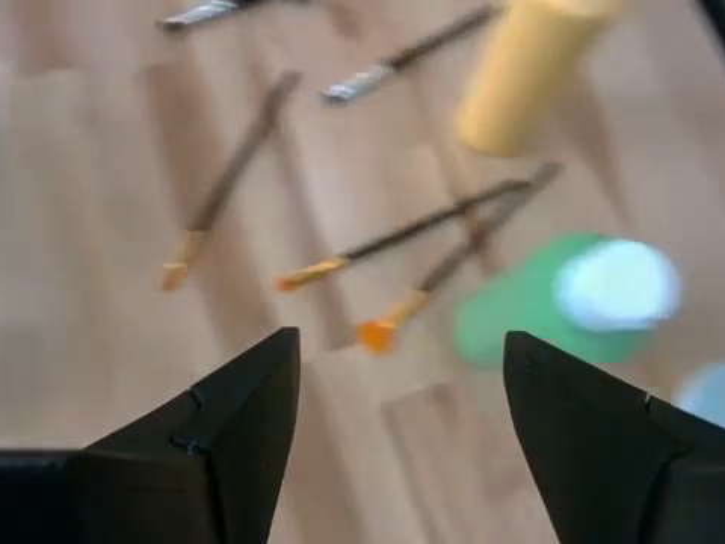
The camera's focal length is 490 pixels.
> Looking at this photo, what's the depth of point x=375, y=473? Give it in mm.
The depth is 289 mm.
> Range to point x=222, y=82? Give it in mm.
Estimated at 343 mm.
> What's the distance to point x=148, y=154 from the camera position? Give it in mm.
I'd estimate 330 mm.
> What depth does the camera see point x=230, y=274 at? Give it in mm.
Around 313 mm.
